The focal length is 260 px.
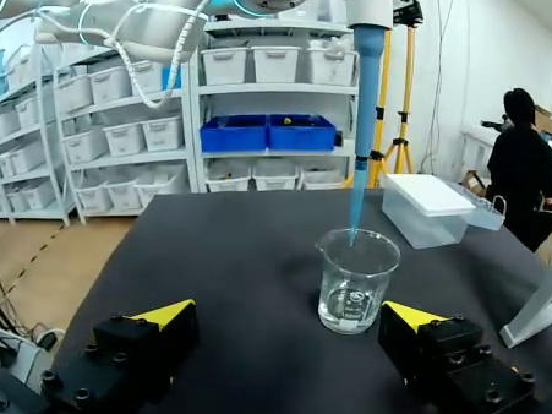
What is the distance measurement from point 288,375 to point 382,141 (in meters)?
2.243

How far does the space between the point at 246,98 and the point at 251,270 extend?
192.8 cm

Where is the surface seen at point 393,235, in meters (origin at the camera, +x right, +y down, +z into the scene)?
(0.174, 0.042, 0.355)

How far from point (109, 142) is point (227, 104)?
0.981m

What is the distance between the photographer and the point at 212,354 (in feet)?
0.642

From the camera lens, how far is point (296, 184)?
182.5 centimetres

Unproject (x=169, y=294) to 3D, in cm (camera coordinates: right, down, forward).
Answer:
(-12.0, 9.6, 25.9)

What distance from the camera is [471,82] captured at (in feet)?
5.974

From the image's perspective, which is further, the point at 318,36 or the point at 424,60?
the point at 424,60

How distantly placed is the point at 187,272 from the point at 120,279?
9.2cm

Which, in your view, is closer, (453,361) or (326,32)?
(453,361)

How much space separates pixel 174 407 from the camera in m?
0.145

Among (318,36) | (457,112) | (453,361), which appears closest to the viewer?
(453,361)

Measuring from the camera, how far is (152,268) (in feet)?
0.973

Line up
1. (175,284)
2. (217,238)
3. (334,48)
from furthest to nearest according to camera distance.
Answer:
1. (334,48)
2. (217,238)
3. (175,284)

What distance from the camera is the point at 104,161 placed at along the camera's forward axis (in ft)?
5.273

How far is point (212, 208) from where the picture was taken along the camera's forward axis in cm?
43.8

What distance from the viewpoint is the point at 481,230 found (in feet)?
1.137

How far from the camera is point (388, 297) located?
25.0 centimetres

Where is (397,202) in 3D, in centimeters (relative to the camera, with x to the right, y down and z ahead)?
(18.6, -0.8, 36.7)

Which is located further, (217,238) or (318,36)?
(318,36)

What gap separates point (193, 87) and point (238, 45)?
546 millimetres

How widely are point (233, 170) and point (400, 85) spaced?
5.230 ft
